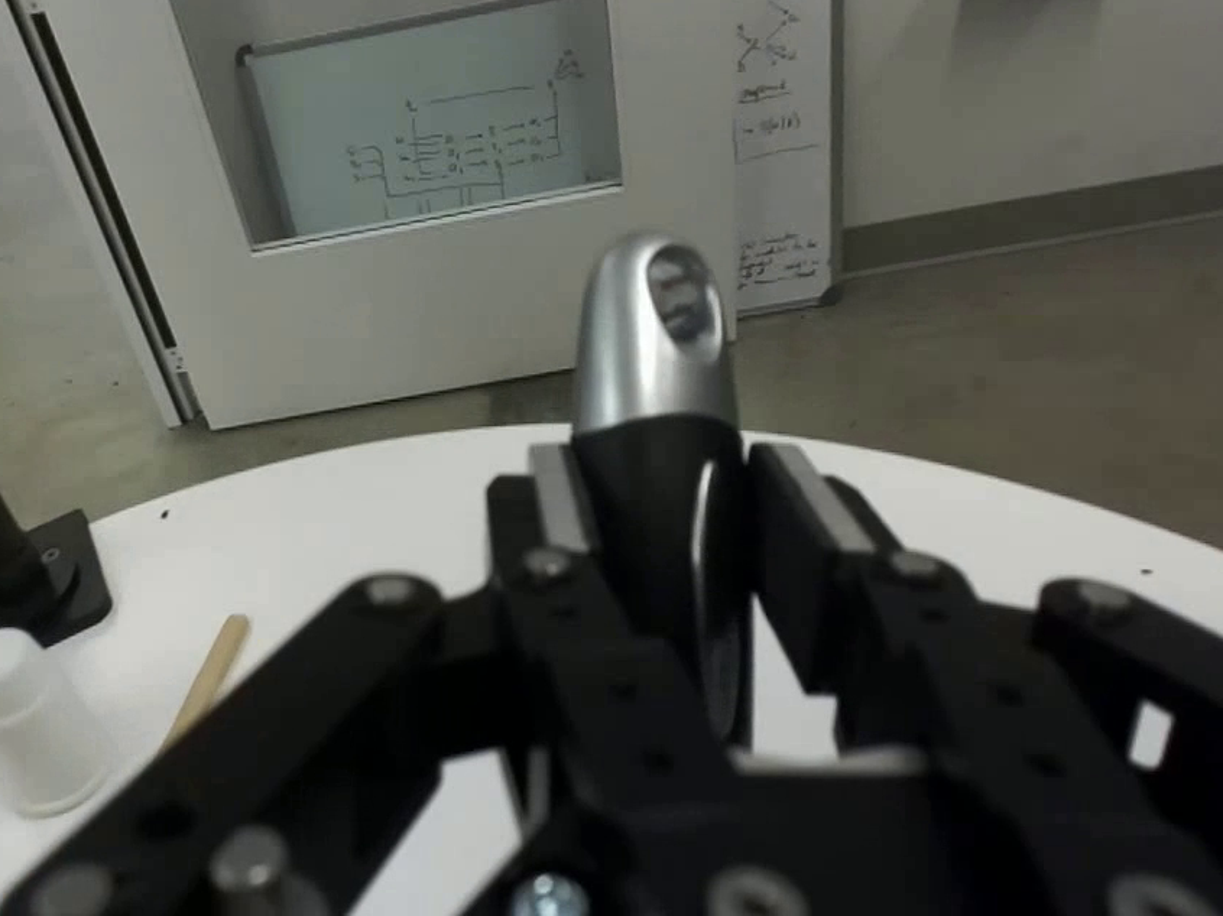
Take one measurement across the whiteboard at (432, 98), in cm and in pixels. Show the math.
Real span ≈ 32.3 cm
Edge pixels: (418, 19), (454, 214)
Span in pixels = √((454 − 418)² + (214 − 19)²) = 198 px
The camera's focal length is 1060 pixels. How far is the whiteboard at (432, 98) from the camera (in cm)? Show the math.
Depth = focal length × real span / span in pixels = 1060 × 32.3 / 198 = 172.9 cm
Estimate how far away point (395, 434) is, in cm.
183.1
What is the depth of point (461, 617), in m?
0.124
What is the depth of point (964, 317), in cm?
187.9
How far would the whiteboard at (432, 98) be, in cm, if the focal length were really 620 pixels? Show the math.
Depth = focal length × real span / span in pixels = 620 × 32.3 / 198 = 101.1 cm
